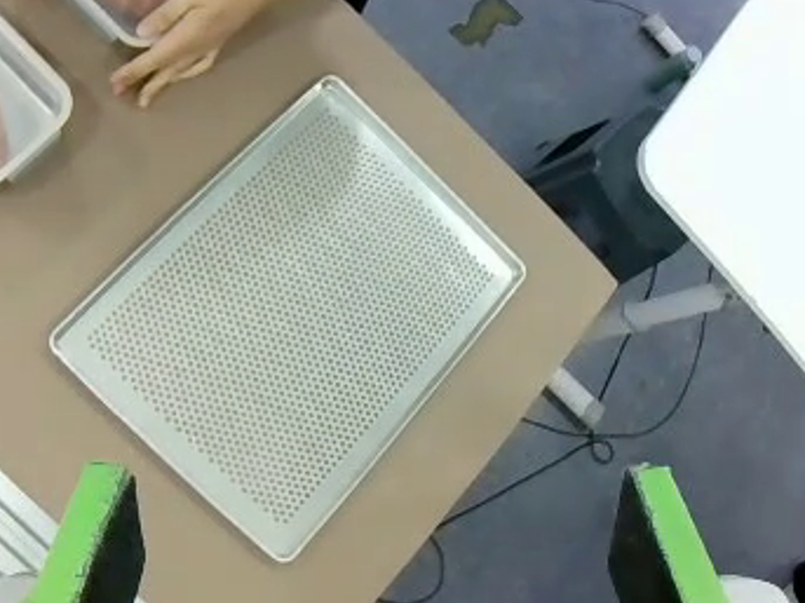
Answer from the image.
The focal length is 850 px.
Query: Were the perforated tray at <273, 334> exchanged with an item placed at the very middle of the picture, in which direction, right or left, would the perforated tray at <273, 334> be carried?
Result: Right
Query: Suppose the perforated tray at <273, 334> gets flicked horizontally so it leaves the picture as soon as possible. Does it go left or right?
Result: Left
